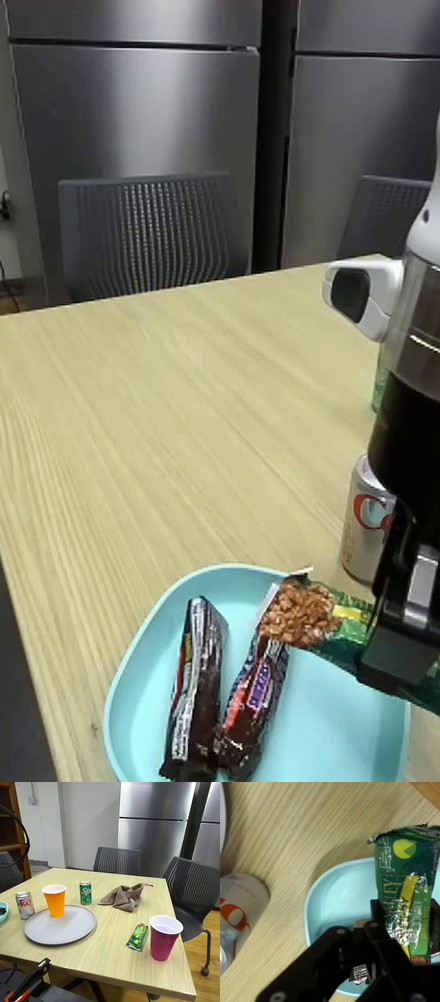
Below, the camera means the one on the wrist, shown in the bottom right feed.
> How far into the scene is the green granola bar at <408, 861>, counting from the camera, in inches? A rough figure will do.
about 5 inches
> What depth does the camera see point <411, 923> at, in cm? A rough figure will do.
about 15 centimetres
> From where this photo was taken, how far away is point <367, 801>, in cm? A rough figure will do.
about 22 centimetres
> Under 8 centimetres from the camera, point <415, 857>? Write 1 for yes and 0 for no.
0
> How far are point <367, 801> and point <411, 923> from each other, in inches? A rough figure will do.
about 5 inches
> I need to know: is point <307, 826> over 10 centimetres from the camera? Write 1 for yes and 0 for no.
1
